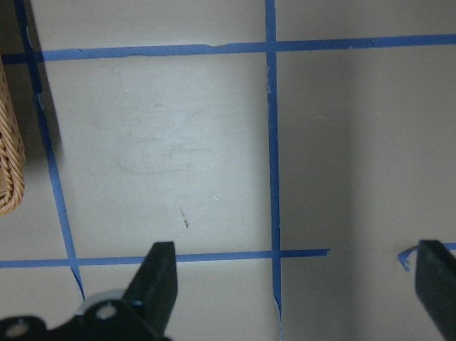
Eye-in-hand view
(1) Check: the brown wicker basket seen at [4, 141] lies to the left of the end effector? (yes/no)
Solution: Yes.
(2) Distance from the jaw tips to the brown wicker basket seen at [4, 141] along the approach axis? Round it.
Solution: 20 centimeters.
